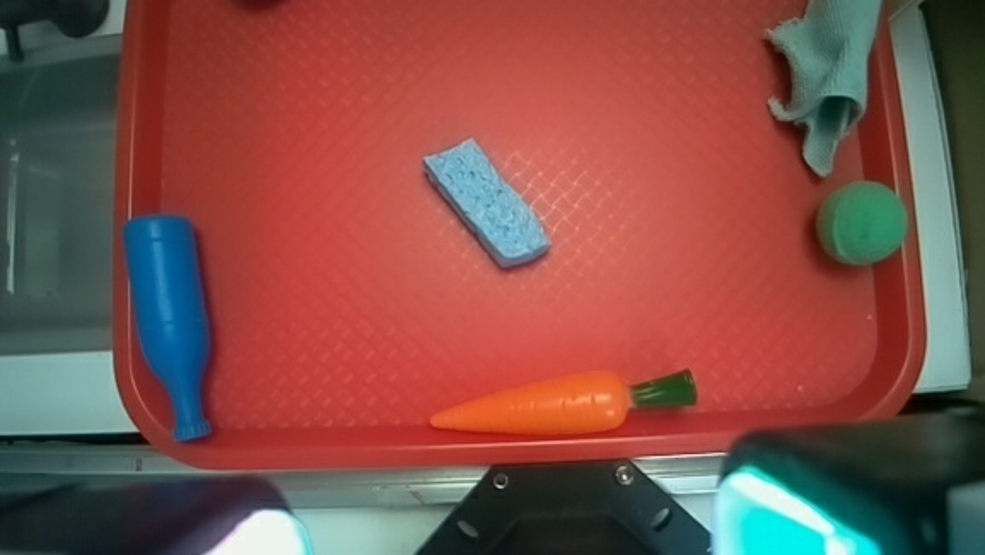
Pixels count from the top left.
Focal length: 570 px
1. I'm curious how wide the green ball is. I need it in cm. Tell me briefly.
Approximately 4.2 cm.
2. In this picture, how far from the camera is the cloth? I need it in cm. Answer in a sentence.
The cloth sits about 27.0 cm away.
